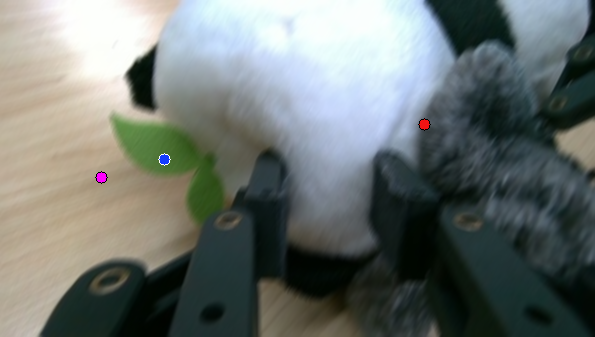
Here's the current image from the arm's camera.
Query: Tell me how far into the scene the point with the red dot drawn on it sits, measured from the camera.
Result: Roughly 0.098m.
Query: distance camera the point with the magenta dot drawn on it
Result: Roughly 0.157m.
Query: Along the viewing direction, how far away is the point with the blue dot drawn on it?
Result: Roughly 0.118m.
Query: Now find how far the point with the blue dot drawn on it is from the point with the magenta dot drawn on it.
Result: Roughly 0.064m.
